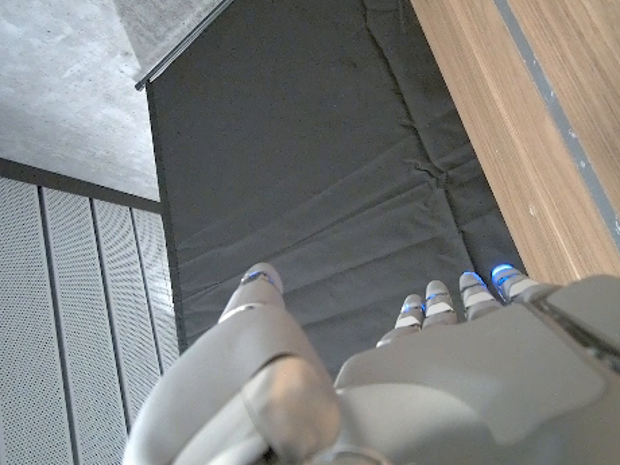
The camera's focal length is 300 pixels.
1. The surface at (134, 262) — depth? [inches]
around 60.6in
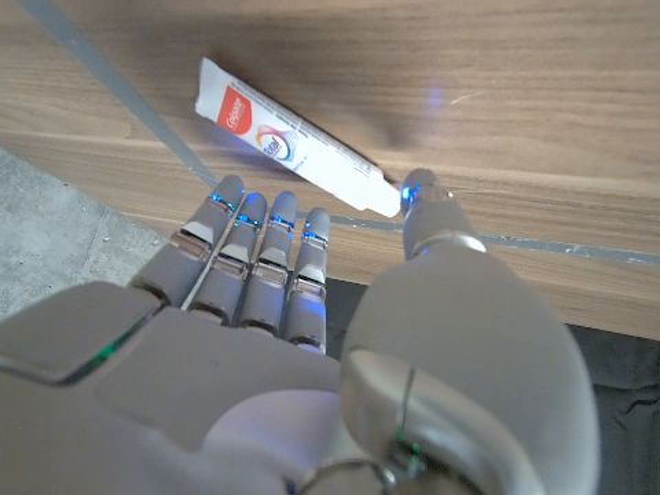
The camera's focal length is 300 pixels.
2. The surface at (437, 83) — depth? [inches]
around 4.7in
